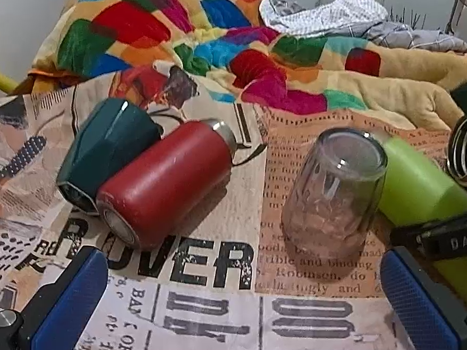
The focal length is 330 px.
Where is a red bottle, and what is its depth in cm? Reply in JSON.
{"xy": [152, 191], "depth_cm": 22.1}
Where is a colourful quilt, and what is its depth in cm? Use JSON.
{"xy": [120, 22], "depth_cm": 61.6}
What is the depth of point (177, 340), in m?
0.189
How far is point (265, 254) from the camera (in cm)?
24.4
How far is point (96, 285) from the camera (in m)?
0.099
